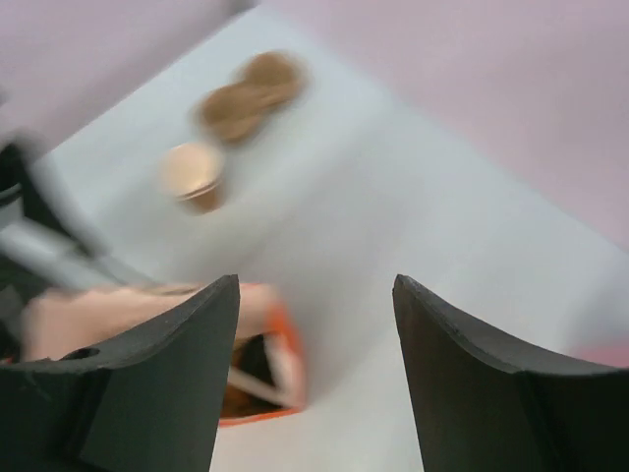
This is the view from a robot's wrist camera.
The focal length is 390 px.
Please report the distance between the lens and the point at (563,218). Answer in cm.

Its depth is about 64.4 centimeters.

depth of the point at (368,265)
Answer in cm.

About 61.9 centimeters.

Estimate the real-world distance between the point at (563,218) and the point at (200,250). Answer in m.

About 0.613 meters, straight-line.

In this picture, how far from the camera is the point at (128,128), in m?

Approximately 0.741 meters.

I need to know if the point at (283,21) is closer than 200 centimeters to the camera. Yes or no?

Yes.

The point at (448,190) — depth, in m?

Looks like 0.671 meters.

